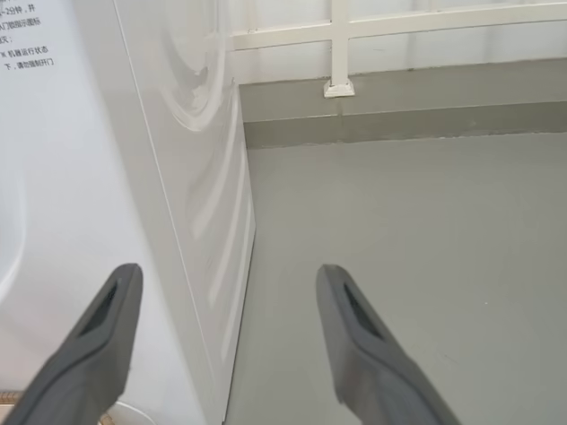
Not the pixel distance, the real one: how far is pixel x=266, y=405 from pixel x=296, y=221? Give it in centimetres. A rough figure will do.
36 cm
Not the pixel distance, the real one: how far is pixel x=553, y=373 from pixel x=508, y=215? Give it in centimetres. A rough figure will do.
30 cm
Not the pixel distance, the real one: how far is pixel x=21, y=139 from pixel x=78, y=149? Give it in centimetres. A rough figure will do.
4 cm
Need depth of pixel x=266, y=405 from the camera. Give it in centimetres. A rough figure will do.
55 cm
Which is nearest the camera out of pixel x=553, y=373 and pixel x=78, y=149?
Pixel x=78, y=149
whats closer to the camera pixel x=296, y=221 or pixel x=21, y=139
Pixel x=21, y=139
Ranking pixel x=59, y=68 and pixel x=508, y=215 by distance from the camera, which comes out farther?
Pixel x=508, y=215
